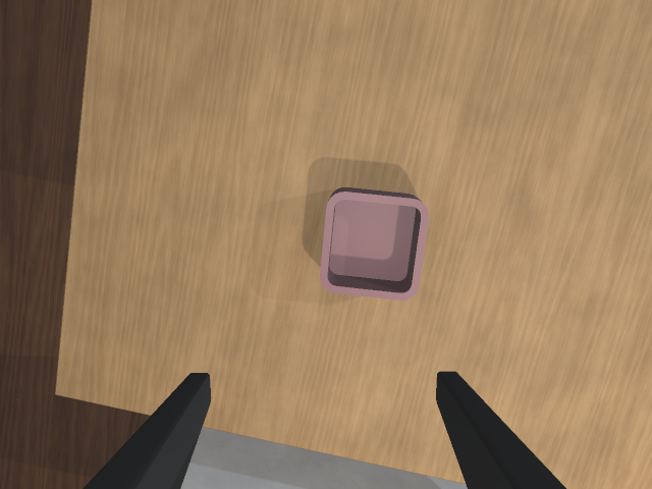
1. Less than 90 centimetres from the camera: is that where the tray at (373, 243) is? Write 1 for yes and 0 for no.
1
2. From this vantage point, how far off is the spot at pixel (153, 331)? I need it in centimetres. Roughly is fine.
Approx. 51 centimetres.
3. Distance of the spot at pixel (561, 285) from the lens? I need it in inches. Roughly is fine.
Approx. 19 inches.
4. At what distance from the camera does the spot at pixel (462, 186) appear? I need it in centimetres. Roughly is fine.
Approx. 46 centimetres.
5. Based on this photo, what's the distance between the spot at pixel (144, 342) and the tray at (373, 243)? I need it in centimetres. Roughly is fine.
Approx. 26 centimetres.
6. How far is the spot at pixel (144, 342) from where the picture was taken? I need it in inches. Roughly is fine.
Approx. 20 inches.
